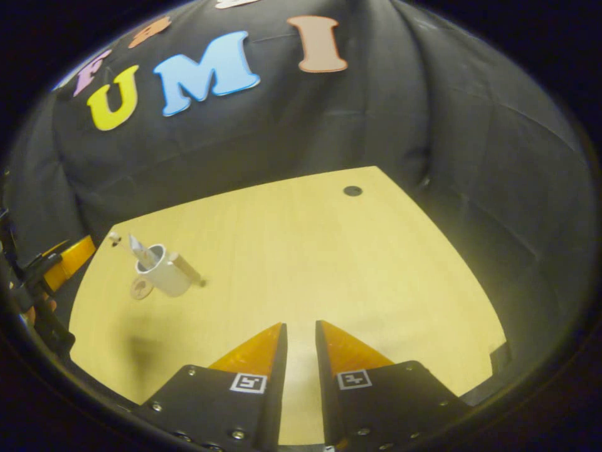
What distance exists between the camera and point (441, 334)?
22.6 cm

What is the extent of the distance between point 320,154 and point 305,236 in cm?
39.3

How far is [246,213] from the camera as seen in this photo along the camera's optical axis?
1.884 ft

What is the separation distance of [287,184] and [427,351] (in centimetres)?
65.2

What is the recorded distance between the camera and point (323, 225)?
0.486 metres

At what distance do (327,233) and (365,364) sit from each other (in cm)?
38.9

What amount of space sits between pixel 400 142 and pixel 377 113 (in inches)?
5.30

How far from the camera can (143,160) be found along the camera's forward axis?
1.976 ft

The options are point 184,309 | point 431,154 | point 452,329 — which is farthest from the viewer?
point 431,154

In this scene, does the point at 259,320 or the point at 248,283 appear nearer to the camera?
the point at 259,320

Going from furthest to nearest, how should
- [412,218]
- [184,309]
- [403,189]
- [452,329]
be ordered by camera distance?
[403,189] → [412,218] → [184,309] → [452,329]

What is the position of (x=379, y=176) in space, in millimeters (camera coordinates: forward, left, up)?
(636, -270, 195)

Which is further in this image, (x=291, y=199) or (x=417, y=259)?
(x=291, y=199)

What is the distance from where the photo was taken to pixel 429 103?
0.420 m

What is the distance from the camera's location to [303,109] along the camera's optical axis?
22.02 inches

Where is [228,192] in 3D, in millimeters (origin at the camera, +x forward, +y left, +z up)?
(696, 265, 141)

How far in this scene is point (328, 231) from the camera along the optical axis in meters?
0.463

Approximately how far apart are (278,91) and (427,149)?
531 mm

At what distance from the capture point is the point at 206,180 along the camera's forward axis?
2.332 ft

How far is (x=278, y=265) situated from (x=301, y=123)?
517 millimetres

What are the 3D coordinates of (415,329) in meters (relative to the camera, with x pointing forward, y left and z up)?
(0.250, -0.189, -0.190)

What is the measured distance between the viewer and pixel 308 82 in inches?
19.16

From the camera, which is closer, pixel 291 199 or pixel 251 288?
pixel 251 288
